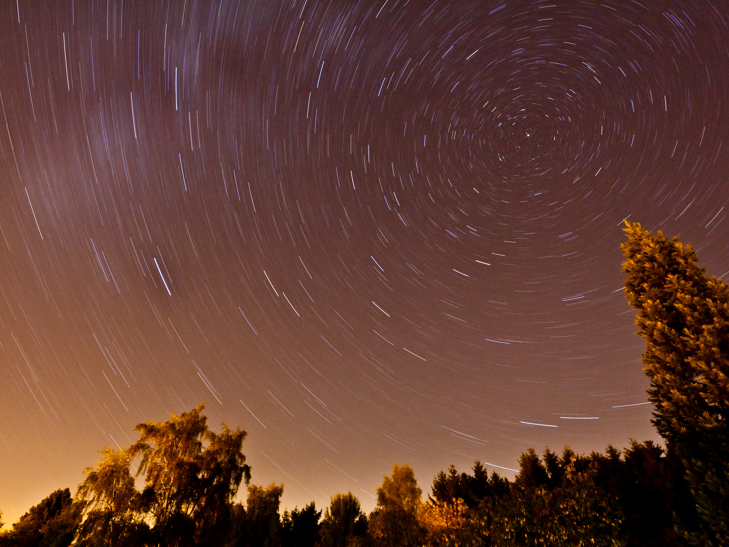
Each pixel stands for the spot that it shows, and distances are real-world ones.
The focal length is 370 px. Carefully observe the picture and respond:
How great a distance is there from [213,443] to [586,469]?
18.9 metres

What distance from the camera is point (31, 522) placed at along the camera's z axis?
19.5m

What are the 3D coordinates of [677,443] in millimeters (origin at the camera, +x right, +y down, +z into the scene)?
(8224, 4512, 10218)

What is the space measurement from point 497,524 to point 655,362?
6.83 meters

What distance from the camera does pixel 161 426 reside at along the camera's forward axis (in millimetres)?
20818

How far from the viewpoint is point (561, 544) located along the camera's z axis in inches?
381

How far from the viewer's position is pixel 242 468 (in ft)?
70.6

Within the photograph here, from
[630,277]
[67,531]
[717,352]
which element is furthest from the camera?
[67,531]

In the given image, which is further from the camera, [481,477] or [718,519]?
[481,477]

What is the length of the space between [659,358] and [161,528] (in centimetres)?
2289

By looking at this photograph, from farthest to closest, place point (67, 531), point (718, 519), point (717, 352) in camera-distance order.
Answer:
1. point (67, 531)
2. point (717, 352)
3. point (718, 519)

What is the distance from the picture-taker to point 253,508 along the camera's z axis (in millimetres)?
22985

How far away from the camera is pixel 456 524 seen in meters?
17.1

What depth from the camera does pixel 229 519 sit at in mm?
20115

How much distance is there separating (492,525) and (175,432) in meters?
18.0

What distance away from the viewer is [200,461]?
20.6 m

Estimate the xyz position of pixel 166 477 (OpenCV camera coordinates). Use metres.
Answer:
(-10.84, 11.09, 19.51)

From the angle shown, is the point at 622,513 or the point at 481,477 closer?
the point at 622,513

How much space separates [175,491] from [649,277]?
23551 mm

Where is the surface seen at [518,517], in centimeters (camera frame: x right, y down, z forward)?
(417, 673, 1040)

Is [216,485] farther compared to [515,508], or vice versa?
[216,485]

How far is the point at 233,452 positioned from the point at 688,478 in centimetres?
2050

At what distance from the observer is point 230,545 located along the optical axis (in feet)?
61.9
